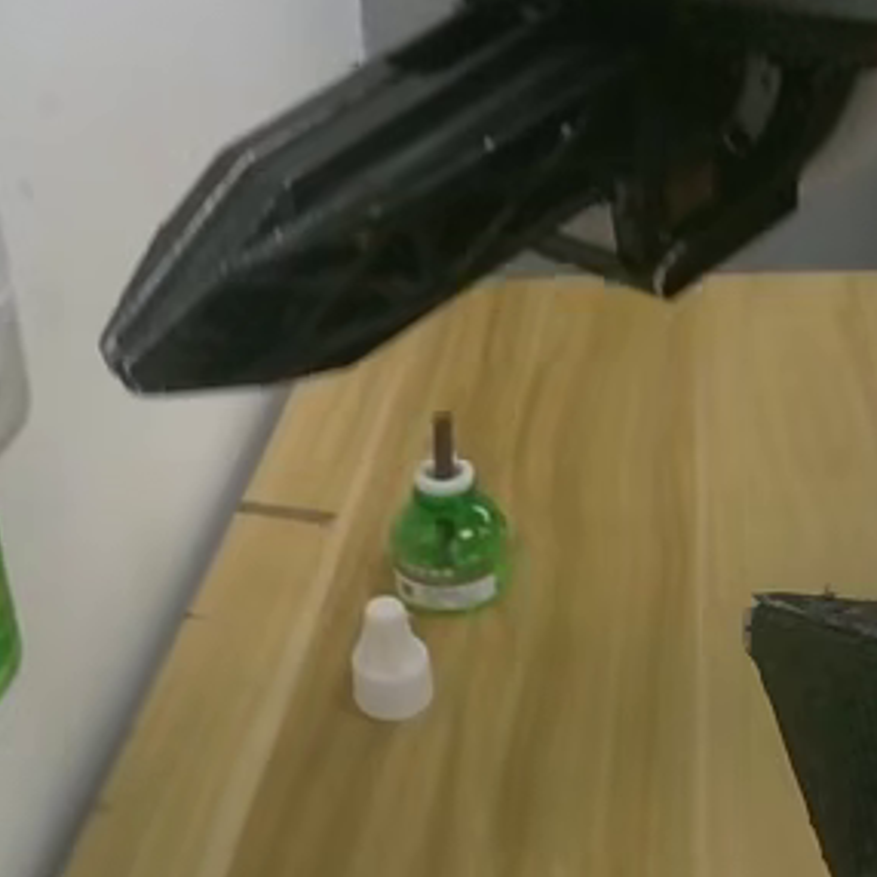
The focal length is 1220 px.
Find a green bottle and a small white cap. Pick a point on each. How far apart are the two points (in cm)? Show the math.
Green bottle: at (449, 538), depth ≈ 43.9 cm
Small white cap: at (394, 660), depth ≈ 40.6 cm
Offset in the image plane ≈ 4.9 cm
Depth offset = 43.9 - 40.6 = 3.3 cm
Distance = √(offset in the image plane² + depth offset²) = √(4.9² + 3.3²) = 5.9 cm
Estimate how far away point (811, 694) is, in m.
0.097
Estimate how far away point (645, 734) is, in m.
0.396
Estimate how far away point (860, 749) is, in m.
0.089
